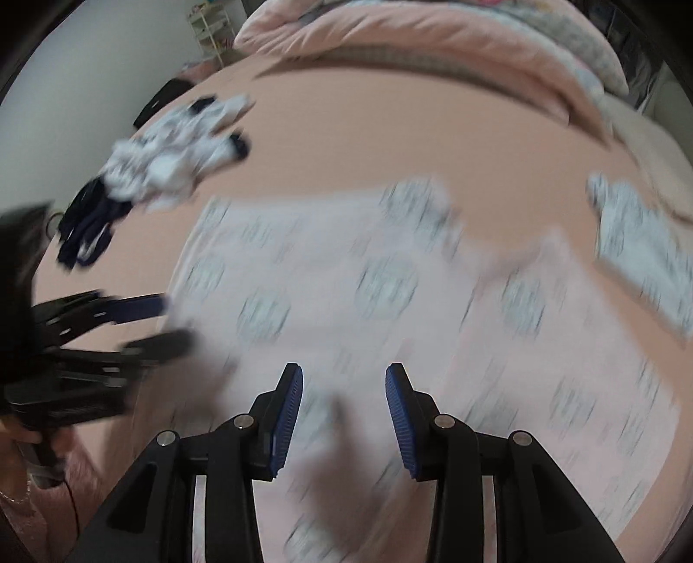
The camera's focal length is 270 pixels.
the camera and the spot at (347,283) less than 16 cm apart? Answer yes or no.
No.

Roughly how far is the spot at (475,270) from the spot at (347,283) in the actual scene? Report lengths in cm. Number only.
10.3

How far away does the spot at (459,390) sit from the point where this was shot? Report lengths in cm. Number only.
15.6

